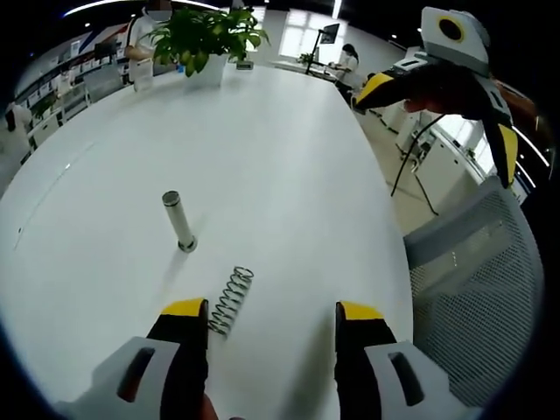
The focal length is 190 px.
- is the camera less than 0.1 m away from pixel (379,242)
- No.
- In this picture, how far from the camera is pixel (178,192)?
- 177 mm.
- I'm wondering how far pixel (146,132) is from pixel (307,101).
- 482 mm.
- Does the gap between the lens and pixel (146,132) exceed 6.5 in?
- Yes.
